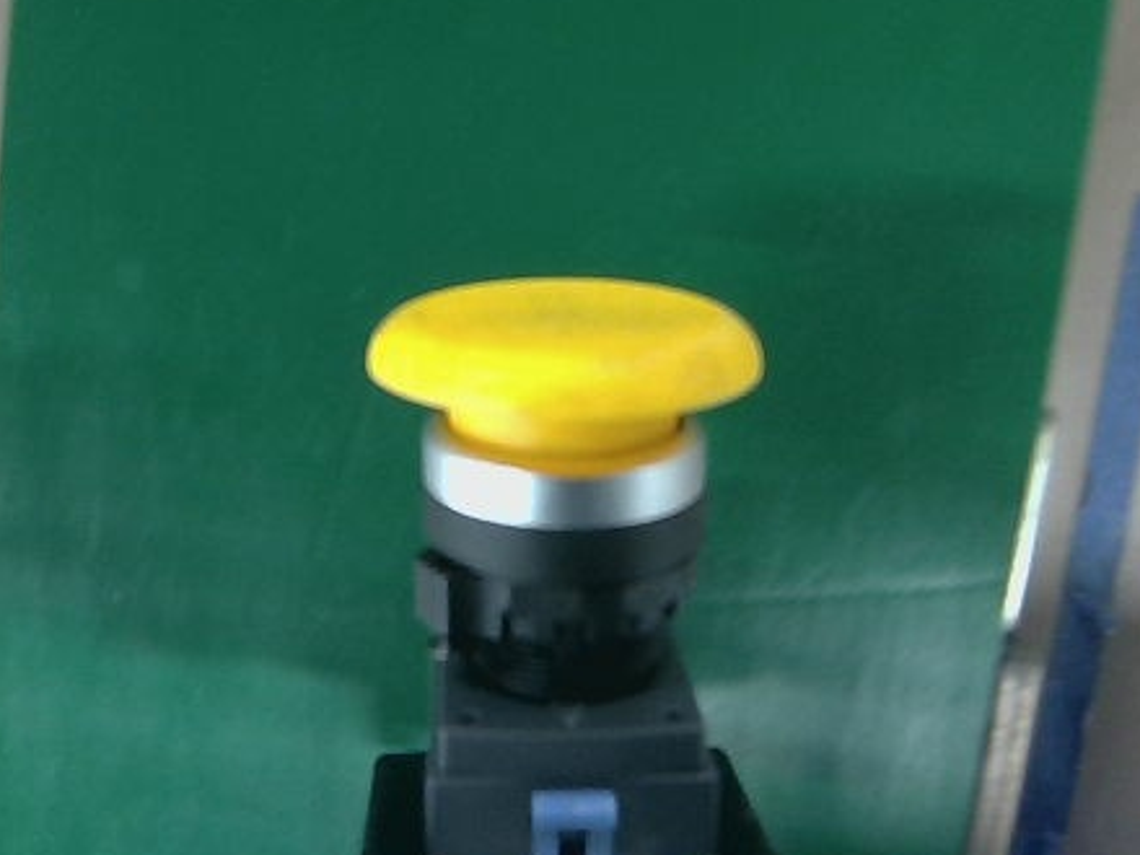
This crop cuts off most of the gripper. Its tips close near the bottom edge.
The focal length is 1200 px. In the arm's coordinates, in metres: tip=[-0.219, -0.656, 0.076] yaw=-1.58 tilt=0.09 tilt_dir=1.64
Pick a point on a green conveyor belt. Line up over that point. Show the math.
Green conveyor belt: pixel (371, 40)
Going straight down, the gripper lands at: (548, 830)
Error right in the picture ≈ -0.025 m
Error up in the picture ≈ 0.109 m
Picture right, in the arm's axes = (cos(yaw), sin(yaw)) = (cos(-1.58), sin(-1.58)) = (-0.009, -1.000)
Picture up, in the arm's axes = (-sin(yaw), cos(yaw)) = (1.000, -0.009)
Move = error right × picture right + error up × picture up = -0.025 × (-0.009, -1.000) + 0.109 × (1.000, -0.009) = (0.109, 0.024) m
New position = tip + move = (-0.219, -0.656) + (0.109, 0.024) = (-0.110, -0.632) m
Distance to move = √(0.109² + 0.024²) = 0.112 m
Lined up before moving (within 0.02 m)? 0.112 ≥ 0.02, so no
